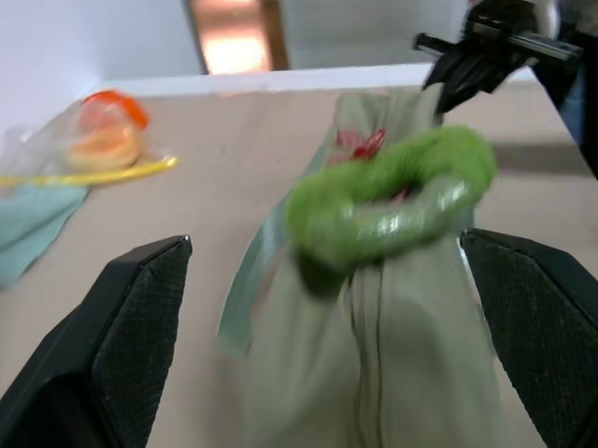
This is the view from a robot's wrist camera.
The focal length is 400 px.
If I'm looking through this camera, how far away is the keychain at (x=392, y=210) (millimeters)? 141 mm
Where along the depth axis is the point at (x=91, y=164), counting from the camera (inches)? 19.3 in
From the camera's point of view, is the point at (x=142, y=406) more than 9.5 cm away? Nope
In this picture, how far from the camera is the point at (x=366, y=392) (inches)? 5.1 in
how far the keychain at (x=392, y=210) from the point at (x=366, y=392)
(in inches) 2.4 in
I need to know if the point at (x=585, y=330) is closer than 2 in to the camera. Nope
